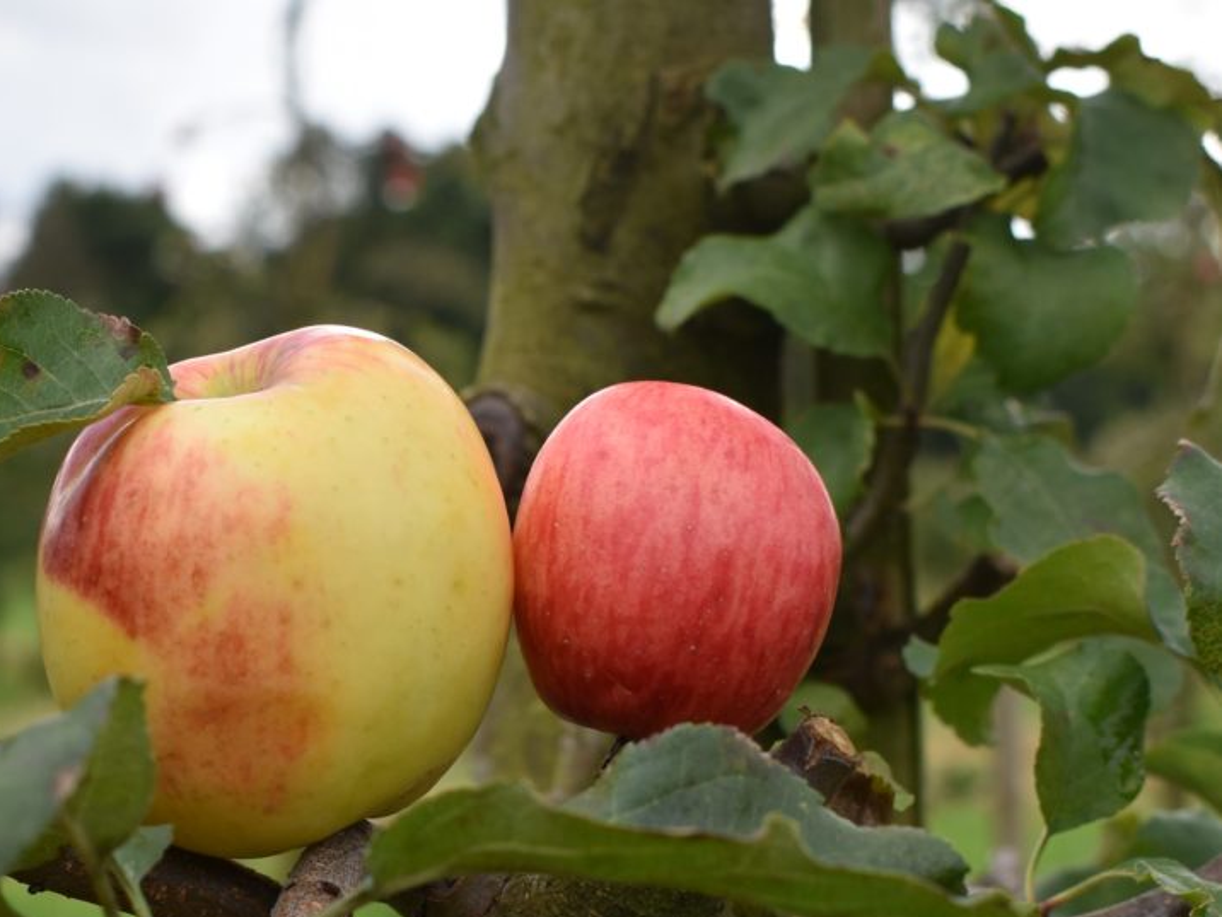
(1) Estimate the apple located at (284,583)'s real width, not how big it looks in the image.
(1) 0.02 metres
(2) 0.09 metres
(3) 0.04 metres
Solution: 2
(2) Depth estimate for the green leaf located at (5,386), please.
(1) 0.10 metres
(2) 0.42 metres
(3) 0.20 metres
Solution: 2
(3) Say the depth of the apple located at (284,583).
(1) 0.39 metres
(2) 0.19 metres
Solution: 1
